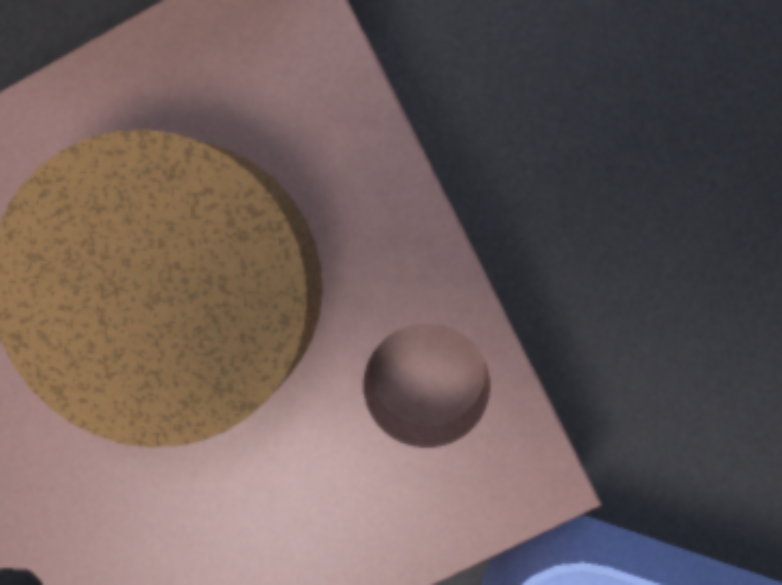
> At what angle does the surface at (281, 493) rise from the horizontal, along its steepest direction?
0°
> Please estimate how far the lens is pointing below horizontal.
83°
